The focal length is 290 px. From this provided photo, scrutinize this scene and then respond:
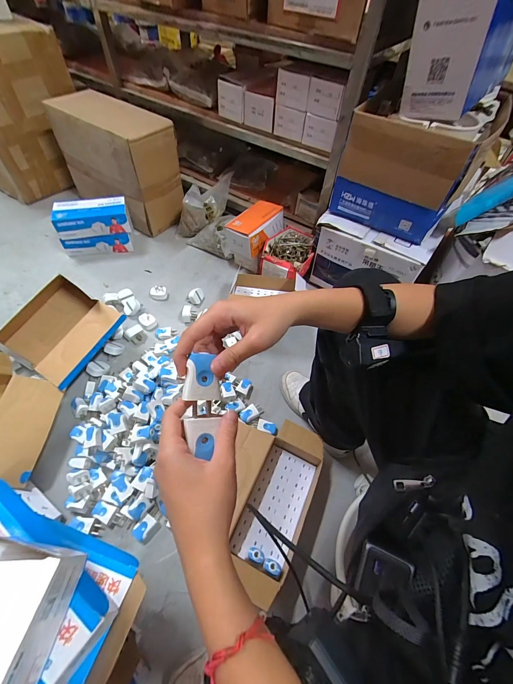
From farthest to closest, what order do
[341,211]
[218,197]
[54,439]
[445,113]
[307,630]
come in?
1. [218,197]
2. [341,211]
3. [54,439]
4. [445,113]
5. [307,630]

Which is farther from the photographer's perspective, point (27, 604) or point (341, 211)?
point (341, 211)

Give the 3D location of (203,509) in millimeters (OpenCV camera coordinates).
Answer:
(-37, 116, 200)

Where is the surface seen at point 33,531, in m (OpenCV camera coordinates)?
(-0.263, 0.224, 0.338)

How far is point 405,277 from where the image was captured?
0.730 m

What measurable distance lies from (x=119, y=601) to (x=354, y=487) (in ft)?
1.492

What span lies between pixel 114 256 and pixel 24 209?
44.9 centimetres

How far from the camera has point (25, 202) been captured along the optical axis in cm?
110.3

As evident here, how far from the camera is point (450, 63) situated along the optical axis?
0.508m

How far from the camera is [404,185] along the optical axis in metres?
0.642

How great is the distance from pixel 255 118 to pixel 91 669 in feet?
3.709

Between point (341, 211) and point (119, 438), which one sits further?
point (341, 211)

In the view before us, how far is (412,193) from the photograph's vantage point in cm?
64.6

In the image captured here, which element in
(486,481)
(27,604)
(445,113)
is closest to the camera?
(27,604)

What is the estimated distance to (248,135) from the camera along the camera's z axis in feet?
2.865

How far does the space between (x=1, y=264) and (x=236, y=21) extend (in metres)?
0.974

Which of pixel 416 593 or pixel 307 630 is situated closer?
pixel 307 630

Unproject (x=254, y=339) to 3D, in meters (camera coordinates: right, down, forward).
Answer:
(-0.001, -0.002, 0.254)

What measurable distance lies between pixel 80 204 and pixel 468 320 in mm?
1098

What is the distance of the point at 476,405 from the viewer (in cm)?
31.2

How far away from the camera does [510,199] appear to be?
66.2cm

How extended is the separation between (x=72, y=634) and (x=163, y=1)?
117.9 centimetres

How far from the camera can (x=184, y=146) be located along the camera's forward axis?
104.9cm
